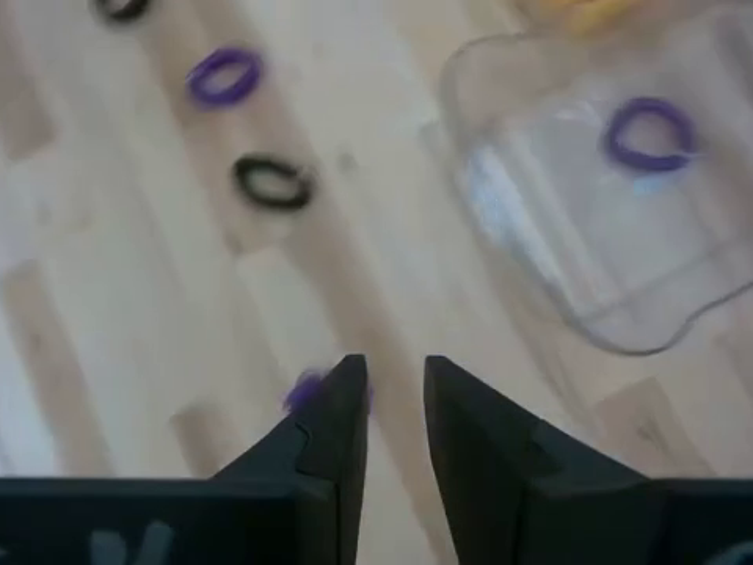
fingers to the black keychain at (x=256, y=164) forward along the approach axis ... 275mm
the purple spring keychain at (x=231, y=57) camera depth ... 371mm
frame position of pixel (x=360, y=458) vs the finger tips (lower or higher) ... lower
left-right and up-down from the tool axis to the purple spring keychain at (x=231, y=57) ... 98mm left and 82mm up
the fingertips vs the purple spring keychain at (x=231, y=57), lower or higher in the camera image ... lower
